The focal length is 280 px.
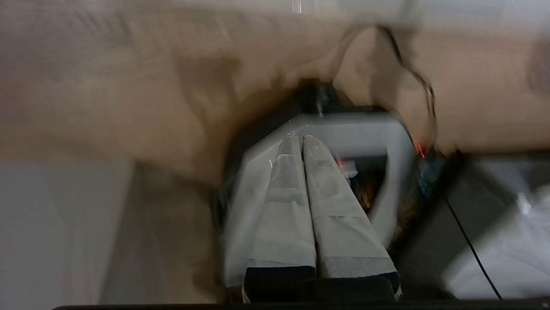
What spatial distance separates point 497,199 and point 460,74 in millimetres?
431

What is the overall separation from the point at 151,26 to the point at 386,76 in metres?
0.655

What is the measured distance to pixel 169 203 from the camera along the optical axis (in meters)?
0.958

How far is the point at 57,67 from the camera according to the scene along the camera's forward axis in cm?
63.1

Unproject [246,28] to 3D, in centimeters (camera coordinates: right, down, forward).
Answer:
(-6.8, -31.3, 66.9)

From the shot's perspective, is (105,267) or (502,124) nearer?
(105,267)

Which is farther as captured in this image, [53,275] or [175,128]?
[175,128]

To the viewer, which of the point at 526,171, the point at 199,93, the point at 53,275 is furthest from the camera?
the point at 526,171

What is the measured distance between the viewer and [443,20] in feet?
2.515

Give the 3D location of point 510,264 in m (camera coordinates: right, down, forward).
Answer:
(0.756, 0.337, 0.889)

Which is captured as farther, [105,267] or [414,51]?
[414,51]

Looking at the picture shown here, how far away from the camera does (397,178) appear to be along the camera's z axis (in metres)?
0.740

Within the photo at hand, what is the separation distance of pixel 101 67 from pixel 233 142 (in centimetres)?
35.7

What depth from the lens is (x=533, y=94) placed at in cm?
103.9

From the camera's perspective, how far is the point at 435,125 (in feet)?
3.342

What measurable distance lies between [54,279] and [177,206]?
1.511ft

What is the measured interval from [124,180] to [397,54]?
84.0 cm

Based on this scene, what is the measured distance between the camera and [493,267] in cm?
93.0

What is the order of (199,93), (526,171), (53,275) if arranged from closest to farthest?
(53,275)
(199,93)
(526,171)

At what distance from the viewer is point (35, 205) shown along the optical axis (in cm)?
64.9

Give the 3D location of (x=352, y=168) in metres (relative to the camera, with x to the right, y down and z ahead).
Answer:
(0.186, 0.022, 0.673)

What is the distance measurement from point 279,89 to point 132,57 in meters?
0.374

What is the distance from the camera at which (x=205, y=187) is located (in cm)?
95.3
